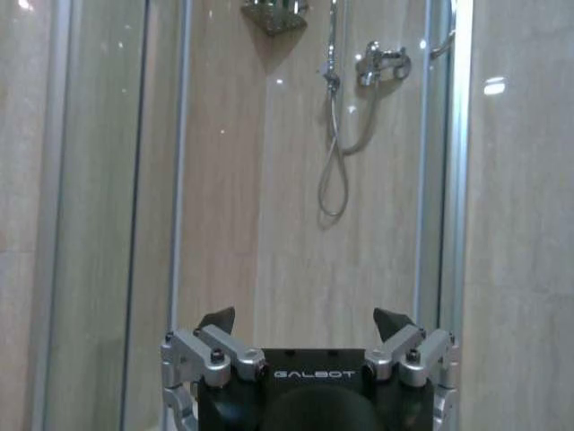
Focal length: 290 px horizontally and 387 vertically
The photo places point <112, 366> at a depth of 865 mm.
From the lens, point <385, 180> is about 1147 mm away.
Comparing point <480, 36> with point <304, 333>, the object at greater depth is point <304, 333>.
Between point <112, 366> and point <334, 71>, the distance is 1160 mm.
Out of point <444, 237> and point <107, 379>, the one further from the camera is point <107, 379>.
